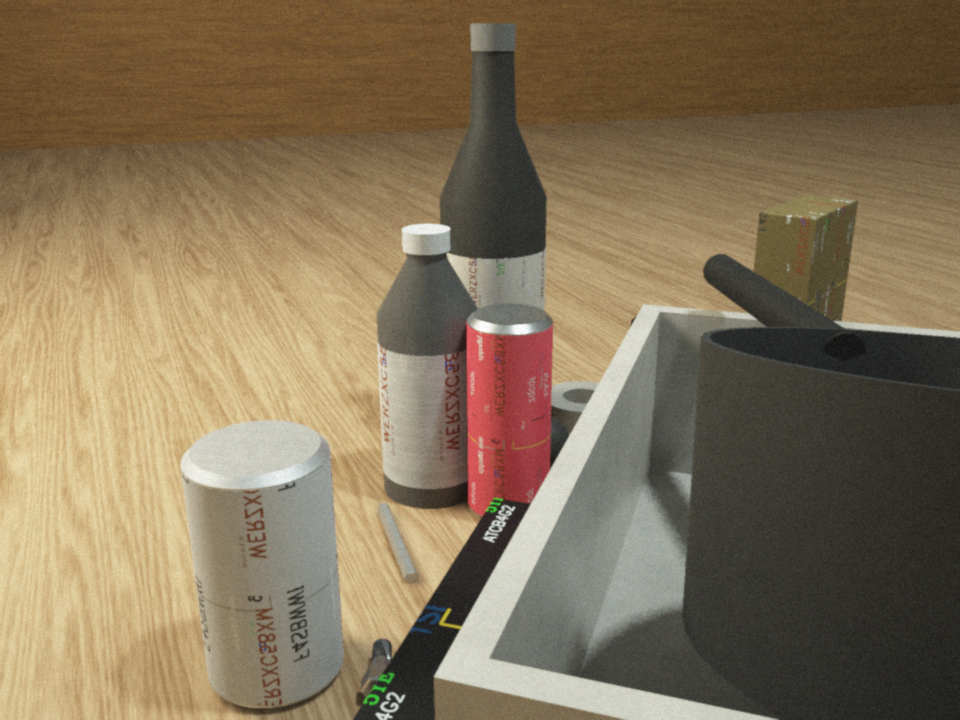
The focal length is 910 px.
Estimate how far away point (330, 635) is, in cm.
43.3
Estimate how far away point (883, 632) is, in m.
0.27
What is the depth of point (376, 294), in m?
1.09
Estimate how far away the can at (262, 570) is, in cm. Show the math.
Physical span ~ 13.3 cm
Opposite edges: (253, 421), (272, 708)
Span in the image = sqrt((272 - 253)**2 + (708 - 421)**2) = 288 px
Distance from the camera = focal length * physical span / span in the image = 910 * 13.3 / 288 = 42.0 cm
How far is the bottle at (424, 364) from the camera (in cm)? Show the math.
Physical span ~ 18.5 cm
Opposite edges: (417, 507), (431, 224)
Span in the image = sqrt((431 - 417)**2 + (507 - 224)**2) = 283 px
Distance from the camera = focal length * physical span / span in the image = 910 * 18.5 / 283 = 59.5 cm
